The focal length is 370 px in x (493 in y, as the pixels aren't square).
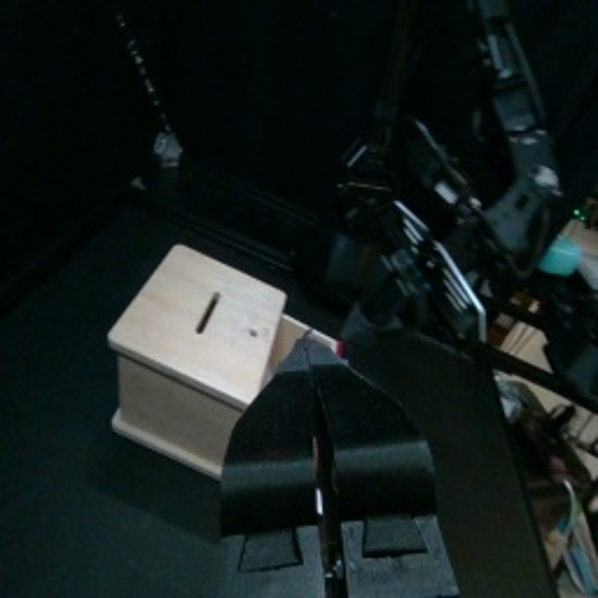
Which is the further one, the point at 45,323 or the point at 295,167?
the point at 295,167

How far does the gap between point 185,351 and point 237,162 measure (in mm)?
576

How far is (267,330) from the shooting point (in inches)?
16.46

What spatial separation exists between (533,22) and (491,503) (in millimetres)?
616

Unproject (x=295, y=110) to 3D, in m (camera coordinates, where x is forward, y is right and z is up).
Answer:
(0.789, -0.010, 0.309)

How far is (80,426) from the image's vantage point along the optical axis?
39.6cm

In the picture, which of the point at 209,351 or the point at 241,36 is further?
the point at 241,36

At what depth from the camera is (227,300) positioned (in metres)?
0.43

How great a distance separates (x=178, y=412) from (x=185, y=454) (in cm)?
4.6

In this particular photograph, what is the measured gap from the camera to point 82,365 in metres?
0.45

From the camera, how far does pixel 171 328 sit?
1.238ft

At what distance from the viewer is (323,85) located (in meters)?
0.76

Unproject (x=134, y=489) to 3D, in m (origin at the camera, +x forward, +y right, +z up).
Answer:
(0.370, -0.169, -0.143)

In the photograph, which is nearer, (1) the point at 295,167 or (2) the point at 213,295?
(2) the point at 213,295

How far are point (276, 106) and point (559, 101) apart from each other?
0.55 m

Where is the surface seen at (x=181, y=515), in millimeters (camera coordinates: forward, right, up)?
(367, -120, -162)

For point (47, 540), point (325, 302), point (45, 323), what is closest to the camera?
point (47, 540)

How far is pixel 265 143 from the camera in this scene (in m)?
0.83

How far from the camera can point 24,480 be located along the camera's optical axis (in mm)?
348

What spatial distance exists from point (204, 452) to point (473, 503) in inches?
13.92

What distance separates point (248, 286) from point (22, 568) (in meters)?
0.29

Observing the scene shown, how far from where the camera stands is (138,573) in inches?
12.79

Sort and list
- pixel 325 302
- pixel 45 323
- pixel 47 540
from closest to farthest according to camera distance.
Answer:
pixel 47 540
pixel 45 323
pixel 325 302
